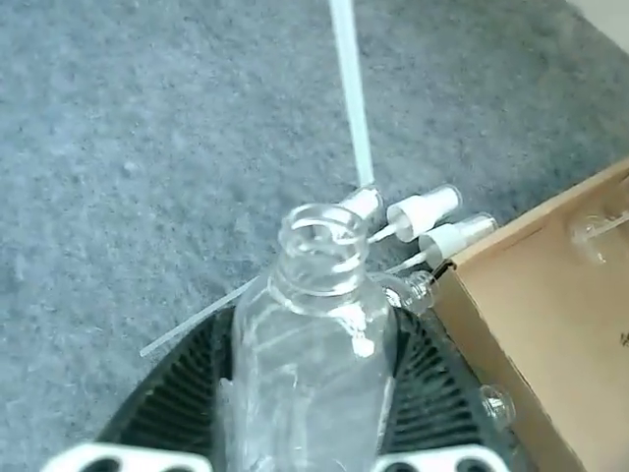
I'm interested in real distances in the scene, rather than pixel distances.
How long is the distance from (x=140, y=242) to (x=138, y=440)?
16.9 cm

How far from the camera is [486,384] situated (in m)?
0.220

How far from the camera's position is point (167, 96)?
27.3cm

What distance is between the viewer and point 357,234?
4.54 inches

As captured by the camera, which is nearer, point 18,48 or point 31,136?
point 31,136

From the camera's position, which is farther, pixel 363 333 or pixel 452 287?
pixel 452 287

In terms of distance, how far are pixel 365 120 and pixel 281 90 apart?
5.8 cm

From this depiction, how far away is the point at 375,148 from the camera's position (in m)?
0.281

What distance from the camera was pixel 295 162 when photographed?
0.875 feet

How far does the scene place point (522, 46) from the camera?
1.136ft

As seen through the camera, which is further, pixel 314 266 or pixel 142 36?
pixel 142 36

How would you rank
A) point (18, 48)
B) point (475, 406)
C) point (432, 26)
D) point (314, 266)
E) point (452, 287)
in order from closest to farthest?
1. point (475, 406)
2. point (314, 266)
3. point (452, 287)
4. point (18, 48)
5. point (432, 26)

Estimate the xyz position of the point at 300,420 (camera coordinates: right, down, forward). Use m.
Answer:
(-0.007, 0.050, 0.121)

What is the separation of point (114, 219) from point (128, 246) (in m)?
0.017

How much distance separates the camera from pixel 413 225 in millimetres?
238

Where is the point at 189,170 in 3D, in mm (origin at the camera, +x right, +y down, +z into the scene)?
(-78, -37, 253)

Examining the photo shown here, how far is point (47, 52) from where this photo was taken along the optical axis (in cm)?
27.3

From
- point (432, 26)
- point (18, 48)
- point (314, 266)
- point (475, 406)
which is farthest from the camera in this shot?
point (432, 26)

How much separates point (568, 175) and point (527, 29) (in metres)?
0.140

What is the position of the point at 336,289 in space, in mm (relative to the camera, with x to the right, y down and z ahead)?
(3, 14, 116)

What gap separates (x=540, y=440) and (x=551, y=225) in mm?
131

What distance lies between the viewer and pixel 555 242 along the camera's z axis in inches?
10.65

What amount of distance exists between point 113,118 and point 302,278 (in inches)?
7.99
